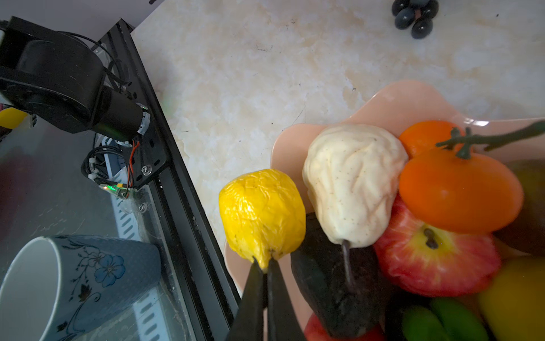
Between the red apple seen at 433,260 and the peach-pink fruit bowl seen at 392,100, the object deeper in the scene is the peach-pink fruit bowl.
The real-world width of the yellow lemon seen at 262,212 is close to 0.046 metres.
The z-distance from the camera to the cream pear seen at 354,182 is 0.105 metres.
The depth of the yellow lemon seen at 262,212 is 0.097 metres.
